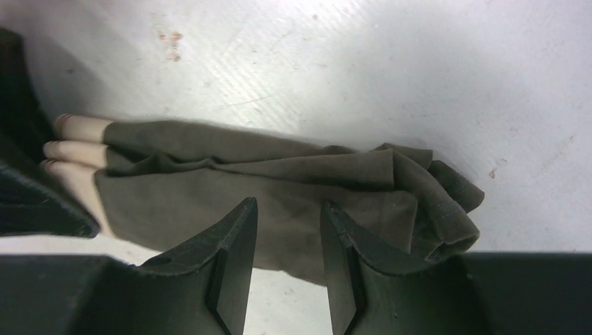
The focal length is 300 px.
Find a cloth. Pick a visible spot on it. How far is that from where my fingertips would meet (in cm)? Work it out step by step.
Where the fingertips would meet: pixel (287, 204), depth: about 14.9 cm
Cloth: pixel (186, 167), depth: about 17.8 cm
Ahead = object depth - fingertip depth = 17.8 - 14.9 = 2.9 cm
Right of the fingertips: about -6.0 cm
Down from the fingertips: about -1.8 cm
Distance = sqrt(ahead^2 + right^2 + down^2) = sqrt(2.9^2 + (-6.0)^2 + (-1.8)^2) = 6.9 cm
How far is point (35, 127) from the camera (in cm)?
17.5
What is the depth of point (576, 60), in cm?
13.0
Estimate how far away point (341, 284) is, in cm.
8.7
